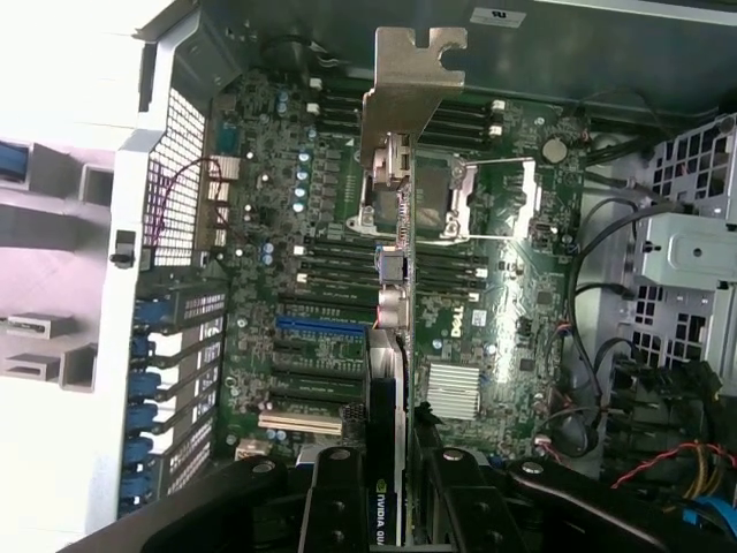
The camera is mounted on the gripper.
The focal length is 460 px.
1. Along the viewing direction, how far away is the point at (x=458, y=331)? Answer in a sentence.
The depth of the point at (x=458, y=331) is 0.38 meters.
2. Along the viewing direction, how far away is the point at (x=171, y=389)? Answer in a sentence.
The depth of the point at (x=171, y=389) is 0.28 meters.
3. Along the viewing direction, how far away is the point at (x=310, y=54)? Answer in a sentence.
The depth of the point at (x=310, y=54) is 0.34 meters.
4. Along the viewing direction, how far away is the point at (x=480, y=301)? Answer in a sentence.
The depth of the point at (x=480, y=301) is 0.38 meters.
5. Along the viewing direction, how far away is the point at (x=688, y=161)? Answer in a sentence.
The depth of the point at (x=688, y=161) is 0.35 meters.
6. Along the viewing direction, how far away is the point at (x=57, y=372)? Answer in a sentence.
The depth of the point at (x=57, y=372) is 0.38 meters.
